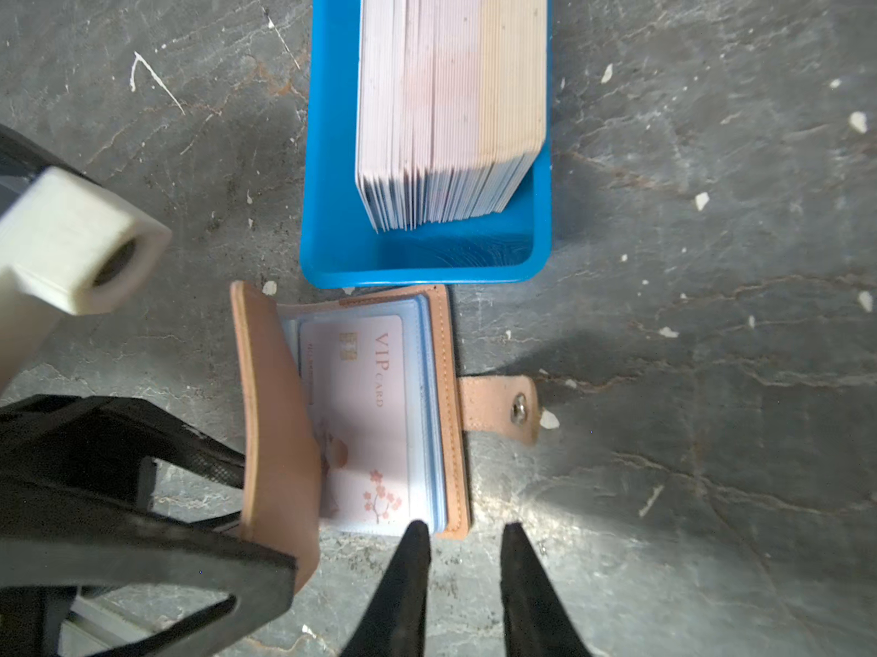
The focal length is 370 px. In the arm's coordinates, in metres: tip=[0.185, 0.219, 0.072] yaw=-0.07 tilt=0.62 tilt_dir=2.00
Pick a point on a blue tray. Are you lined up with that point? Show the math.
Blue tray: pixel (497, 247)
Going straight down, the gripper lands at: (520, 469)
Error right in the picture ≈ -0.010 m
Error up in the picture ≈ 0.089 m
Picture right, in the arm's axes = (cos(yaw), sin(yaw)) = (cos(-0.07), sin(-0.07)) = (0.998, -0.070)
Picture up, in the arm's axes = (-sin(yaw), cos(yaw)) = (0.070, 0.998)
Move = error right × picture right + error up × picture up = -0.010 × (0.998, -0.070) + 0.089 × (0.070, 0.998) = (-0.004, 0.090) m
Target = tip + move = (0.185, 0.219) + (-0.004, 0.090) = (0.181, 0.309) m
Distance to move = √((-0.004)² + 0.090²) = 0.090 m
Lined up (within 0.02 m)? 0.090 ≥ 0.02, so no
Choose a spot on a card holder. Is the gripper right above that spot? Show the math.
Card holder: pixel (493, 404)
Going straight down, the gripper lands at: (520, 469)
Error right in the picture ≈ -0.012 m
Error up in the picture ≈ 0.025 m
Picture right, in the arm's axes = (cos(yaw), sin(yaw)) = (cos(-0.07), sin(-0.07)) = (0.998, -0.070)
Picture up, in the arm's axes = (-sin(yaw), cos(yaw)) = (0.070, 0.998)
Move = error right × picture right + error up × picture up = -0.012 × (0.998, -0.070) + 0.025 × (0.070, 0.998) = (-0.010, 0.026) m
Target = tip + move = (0.185, 0.219) + (-0.010, 0.026) = (0.175, 0.245) m
Distance to move = √((-0.010)² + 0.026²) = 0.028 m
Lined up (within 0.02 m)? 0.028 ≥ 0.02, so no
